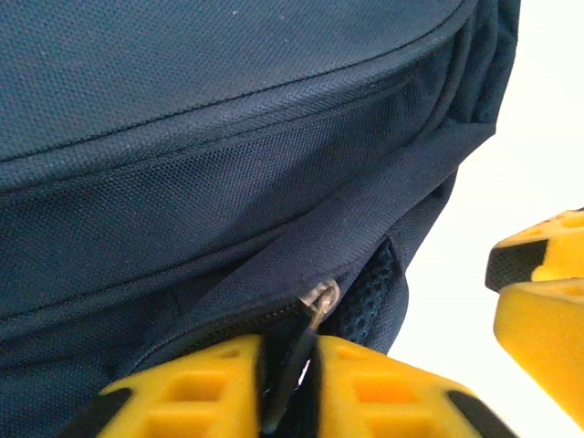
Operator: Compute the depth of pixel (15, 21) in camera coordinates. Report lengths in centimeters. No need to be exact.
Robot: That's 6cm.
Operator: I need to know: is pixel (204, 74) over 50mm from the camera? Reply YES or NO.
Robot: YES
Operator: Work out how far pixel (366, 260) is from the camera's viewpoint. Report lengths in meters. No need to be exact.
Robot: Somewhere near 0.10m.
